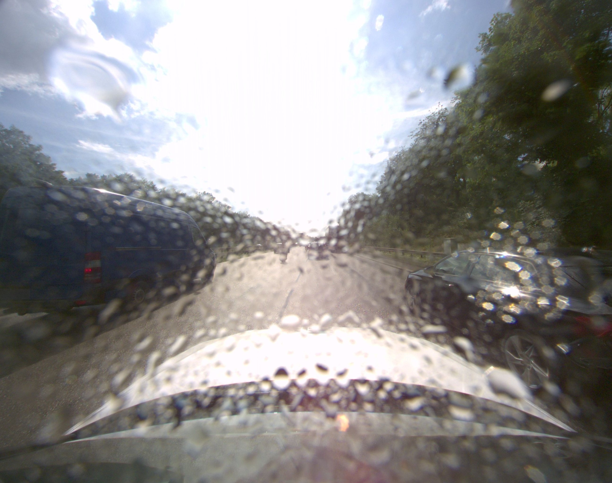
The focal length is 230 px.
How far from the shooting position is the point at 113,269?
448 cm

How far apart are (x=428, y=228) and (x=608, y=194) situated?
15688mm

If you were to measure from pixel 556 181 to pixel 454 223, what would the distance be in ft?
42.1

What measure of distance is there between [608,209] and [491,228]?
621cm

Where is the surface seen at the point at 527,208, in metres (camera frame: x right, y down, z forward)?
(13.68, -1.97, 14.41)

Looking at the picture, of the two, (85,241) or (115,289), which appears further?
(115,289)

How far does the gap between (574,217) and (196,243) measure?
16120 millimetres

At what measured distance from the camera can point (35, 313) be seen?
11.9ft

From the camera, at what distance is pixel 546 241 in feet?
36.5

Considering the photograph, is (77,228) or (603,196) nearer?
(77,228)

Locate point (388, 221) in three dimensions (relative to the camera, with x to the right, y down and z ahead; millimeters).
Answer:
(13601, -3166, 39846)

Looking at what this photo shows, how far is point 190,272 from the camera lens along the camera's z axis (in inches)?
291

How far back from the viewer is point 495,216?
16514mm

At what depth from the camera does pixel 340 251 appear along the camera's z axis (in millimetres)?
34018

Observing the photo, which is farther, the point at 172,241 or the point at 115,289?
the point at 172,241

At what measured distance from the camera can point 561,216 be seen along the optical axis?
10.7 m

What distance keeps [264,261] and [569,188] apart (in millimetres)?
18270

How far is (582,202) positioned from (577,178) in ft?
5.18

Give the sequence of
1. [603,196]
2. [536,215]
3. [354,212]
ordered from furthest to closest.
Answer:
[354,212] > [536,215] > [603,196]

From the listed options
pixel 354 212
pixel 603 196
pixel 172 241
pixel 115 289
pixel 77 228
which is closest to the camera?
pixel 77 228

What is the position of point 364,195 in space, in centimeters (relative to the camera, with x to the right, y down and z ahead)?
(1836, -1503, 7809)

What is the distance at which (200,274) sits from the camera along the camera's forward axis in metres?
8.05

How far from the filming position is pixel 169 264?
20.6 ft
